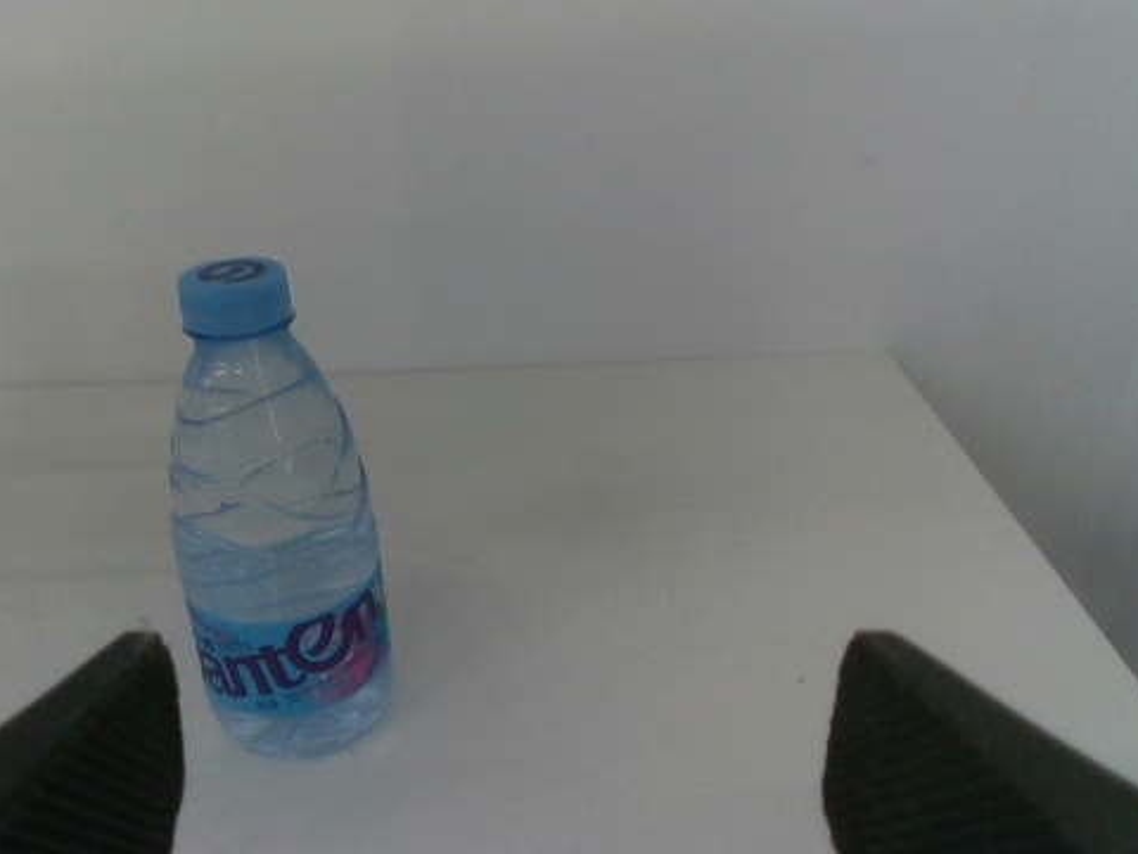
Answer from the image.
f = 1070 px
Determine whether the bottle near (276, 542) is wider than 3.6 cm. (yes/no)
Yes
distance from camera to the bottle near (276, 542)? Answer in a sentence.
The bottle near (276, 542) sits 0.326 m from the camera.
